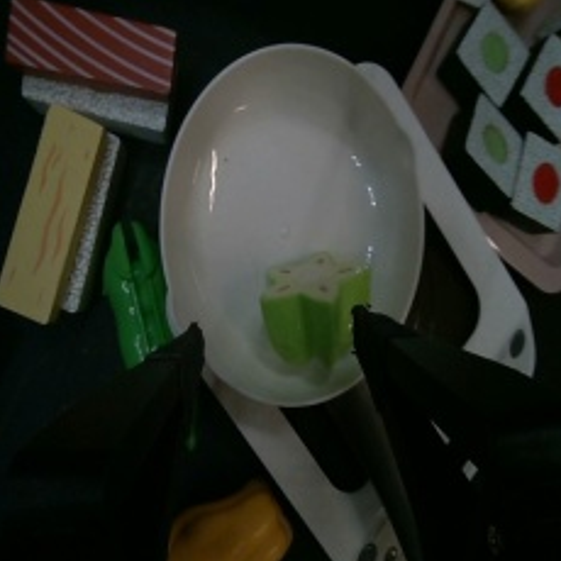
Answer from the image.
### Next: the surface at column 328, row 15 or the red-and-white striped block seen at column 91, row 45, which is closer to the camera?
the red-and-white striped block seen at column 91, row 45

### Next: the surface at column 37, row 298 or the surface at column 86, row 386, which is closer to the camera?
the surface at column 37, row 298

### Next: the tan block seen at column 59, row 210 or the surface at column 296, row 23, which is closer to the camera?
the tan block seen at column 59, row 210

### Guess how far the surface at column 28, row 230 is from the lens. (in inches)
6.6 inches

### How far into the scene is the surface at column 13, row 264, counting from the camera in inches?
6.6 inches

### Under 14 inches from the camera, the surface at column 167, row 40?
yep

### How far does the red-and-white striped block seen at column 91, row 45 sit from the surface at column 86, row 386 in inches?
5.0 inches

